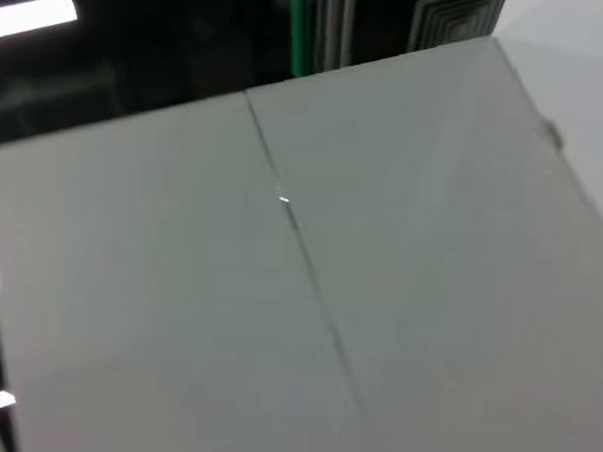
larger camera distance point x=109, y=137 or point x=164, y=437: point x=109, y=137
camera depth of point x=337, y=83 (mm): 1070
measured depth of point x=215, y=252 (mm): 922
depth to point x=166, y=42 (mm): 2950
camera proximity point x=13, y=5 vs point x=398, y=221: point x=398, y=221
